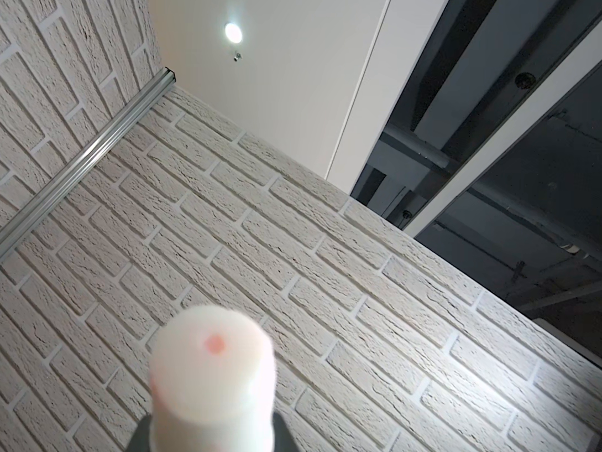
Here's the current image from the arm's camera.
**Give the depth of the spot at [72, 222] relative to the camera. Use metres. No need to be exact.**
It's roughly 0.68m from the lens.

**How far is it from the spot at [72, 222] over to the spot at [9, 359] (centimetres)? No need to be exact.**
About 26cm.

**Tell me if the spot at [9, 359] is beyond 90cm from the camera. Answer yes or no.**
No

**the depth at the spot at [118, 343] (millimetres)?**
That's 610mm.

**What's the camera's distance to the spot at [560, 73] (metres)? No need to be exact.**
It's about 1.46m away.

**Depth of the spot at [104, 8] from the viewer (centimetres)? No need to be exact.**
Close to 58cm.

